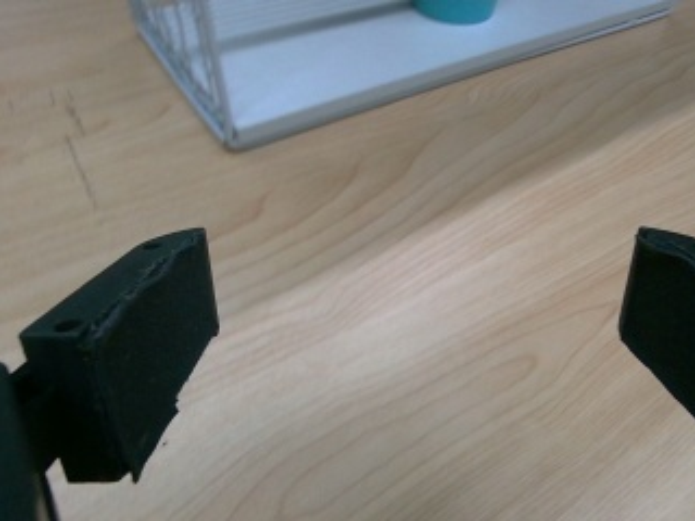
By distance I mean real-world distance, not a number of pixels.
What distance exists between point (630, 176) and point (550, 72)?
0.111 meters

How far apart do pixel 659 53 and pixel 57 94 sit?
420mm

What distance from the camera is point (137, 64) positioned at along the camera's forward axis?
315 millimetres

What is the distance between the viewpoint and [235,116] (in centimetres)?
26.2

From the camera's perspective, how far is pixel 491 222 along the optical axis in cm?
22.6

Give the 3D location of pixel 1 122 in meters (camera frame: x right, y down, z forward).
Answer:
(-0.187, -0.075, 0.272)

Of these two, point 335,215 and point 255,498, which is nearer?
point 255,498

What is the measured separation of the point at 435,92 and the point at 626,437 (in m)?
0.223

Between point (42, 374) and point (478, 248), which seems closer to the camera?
point (42, 374)

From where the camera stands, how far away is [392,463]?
155 millimetres

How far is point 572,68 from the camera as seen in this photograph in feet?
1.061

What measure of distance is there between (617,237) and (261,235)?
17.1 cm

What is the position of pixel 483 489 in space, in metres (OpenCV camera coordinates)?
(0.044, 0.074, 0.149)

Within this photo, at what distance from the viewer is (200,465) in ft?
0.509

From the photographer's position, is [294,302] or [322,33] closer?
[294,302]

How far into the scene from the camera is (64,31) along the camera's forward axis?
0.340 m

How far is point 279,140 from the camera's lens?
0.861ft
